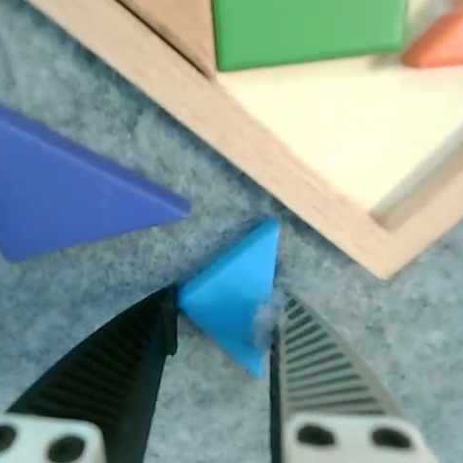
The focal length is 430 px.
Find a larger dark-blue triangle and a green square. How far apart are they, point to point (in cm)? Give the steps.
Larger dark-blue triangle: at (32, 188), depth ~ 9.9 cm
Green square: at (302, 30), depth ~ 8.0 cm
Gap across the image ~ 6.3 cm
Depth gap = 9.9 - 8.0 = 1.9 cm
Total distance = sqrt(gap across the image**2 + depth gap**2) = sqrt(6.3**2 + 1.9**2) = 6.6 cm
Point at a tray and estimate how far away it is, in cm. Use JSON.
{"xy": [206, 125], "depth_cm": 9.1}
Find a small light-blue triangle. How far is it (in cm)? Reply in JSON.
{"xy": [230, 289], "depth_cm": 11.2}
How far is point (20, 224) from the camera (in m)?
0.10
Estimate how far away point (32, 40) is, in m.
0.09
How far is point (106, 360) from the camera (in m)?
0.10
